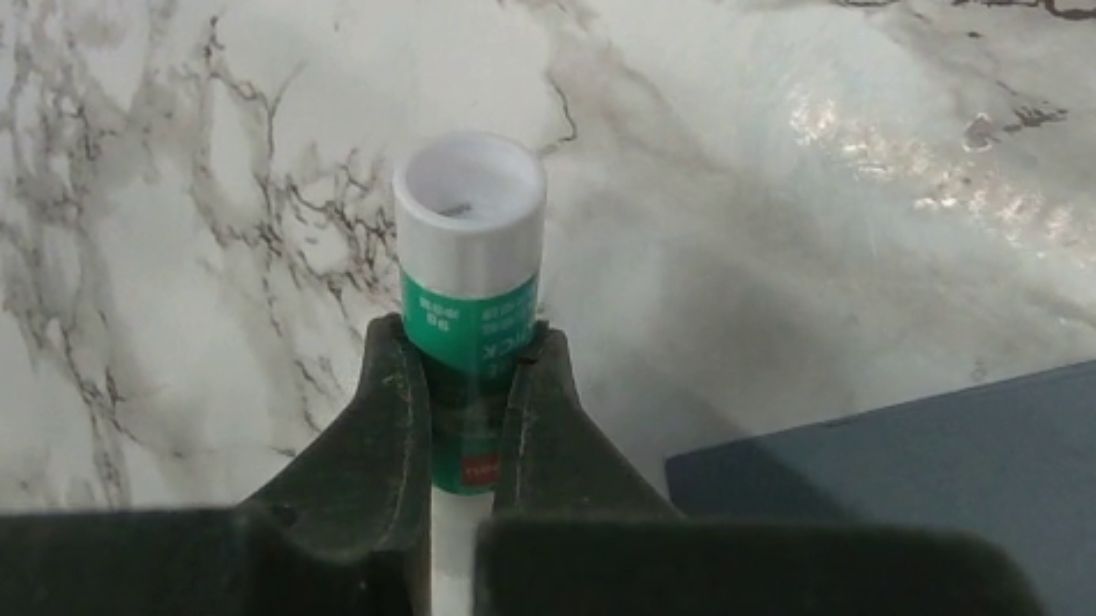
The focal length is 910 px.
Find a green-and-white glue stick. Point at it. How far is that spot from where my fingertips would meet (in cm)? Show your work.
Where the fingertips would meet: at (485, 353), depth ≈ 14.9 cm
Green-and-white glue stick: at (474, 188), depth ≈ 11.5 cm
Forward = object depth - fingertip depth = 11.5 - 14.9 = -3.4 cm
Right of the fingertips ≈ 0.0 cm
Down from the fingertips ≈ -2.5 cm
Total distance = √(forward² + right² + down²) = √((-3.4)² + 0.0² + (-2.5)²) = 4.2 cm
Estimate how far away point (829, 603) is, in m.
0.032
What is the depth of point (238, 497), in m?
0.238
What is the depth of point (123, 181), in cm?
31.2
